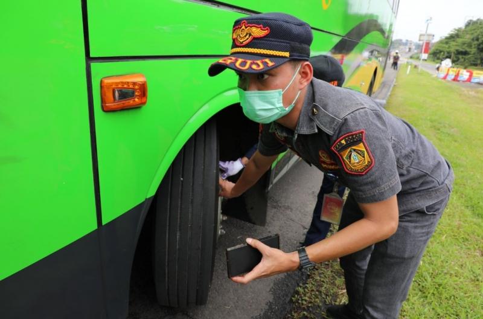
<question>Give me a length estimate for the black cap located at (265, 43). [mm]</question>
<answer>240</answer>
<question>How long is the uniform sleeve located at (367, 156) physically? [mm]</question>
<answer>213</answer>
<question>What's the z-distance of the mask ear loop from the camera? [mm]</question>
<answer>1090</answer>
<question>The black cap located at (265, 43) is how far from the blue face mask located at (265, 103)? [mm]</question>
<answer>159</answer>
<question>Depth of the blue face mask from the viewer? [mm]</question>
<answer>1114</answer>
